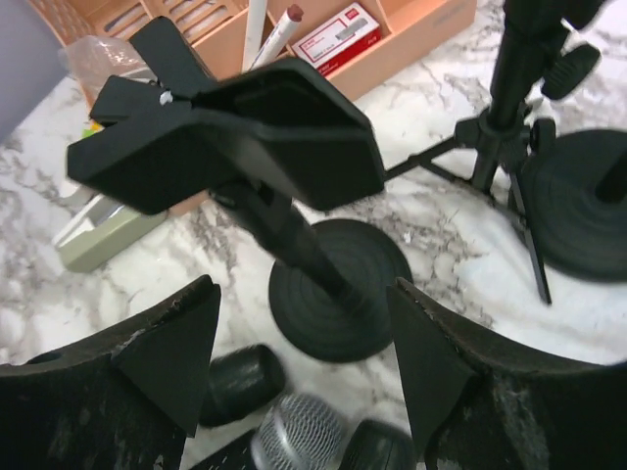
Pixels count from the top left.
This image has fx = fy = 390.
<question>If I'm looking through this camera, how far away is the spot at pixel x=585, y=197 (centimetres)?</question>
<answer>25.3 cm</answer>
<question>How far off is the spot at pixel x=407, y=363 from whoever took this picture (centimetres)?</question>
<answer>11.7 cm</answer>
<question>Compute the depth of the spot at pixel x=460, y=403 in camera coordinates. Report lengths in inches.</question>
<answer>2.9 in</answer>
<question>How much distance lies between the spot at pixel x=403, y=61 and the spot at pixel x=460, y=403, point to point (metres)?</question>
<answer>0.329 m</answer>
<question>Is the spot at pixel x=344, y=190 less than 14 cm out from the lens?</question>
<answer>Yes</answer>
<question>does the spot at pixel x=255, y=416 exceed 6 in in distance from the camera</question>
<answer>Yes</answer>
